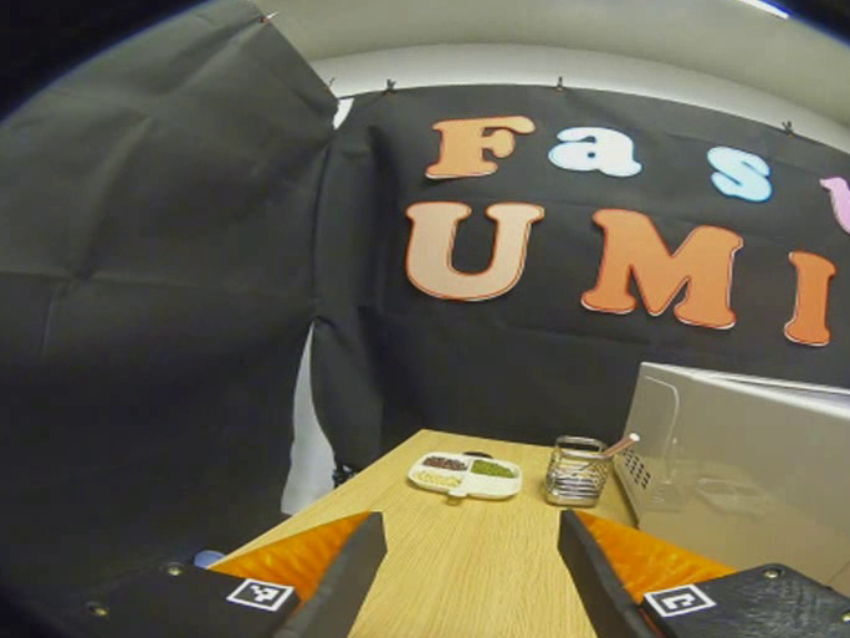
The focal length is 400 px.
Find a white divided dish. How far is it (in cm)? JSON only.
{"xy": [459, 481], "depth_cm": 52.4}
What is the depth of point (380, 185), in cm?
101.8
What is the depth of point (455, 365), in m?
0.93
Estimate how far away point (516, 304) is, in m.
0.89
